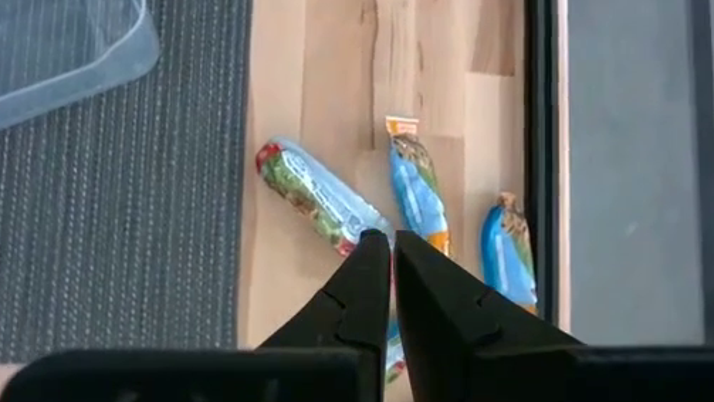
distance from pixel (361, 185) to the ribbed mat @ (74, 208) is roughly 20 centimeters
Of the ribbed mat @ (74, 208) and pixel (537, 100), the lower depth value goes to the ribbed mat @ (74, 208).
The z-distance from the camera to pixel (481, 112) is 37 centimeters.
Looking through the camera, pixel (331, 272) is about 35 centimeters away.
